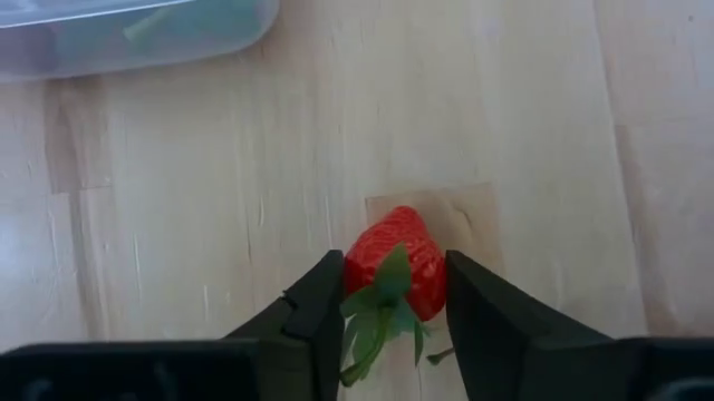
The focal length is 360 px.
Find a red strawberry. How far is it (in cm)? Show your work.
Pixel: (395, 271)
Edge pixels: (348, 295), (444, 297)
Size in the image = √((444 - 348)² + (297 - 295)²) = 96 px
True size ≈ 2.6 cm
Distance from the camera = focal length × true size / size in the image = 360 × 2.6 / 96 = 9.8 cm
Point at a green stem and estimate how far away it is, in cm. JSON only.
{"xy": [435, 358], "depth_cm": 12.2}
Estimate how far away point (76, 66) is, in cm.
13.1
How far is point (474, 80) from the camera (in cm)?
12.8
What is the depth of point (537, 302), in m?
0.072
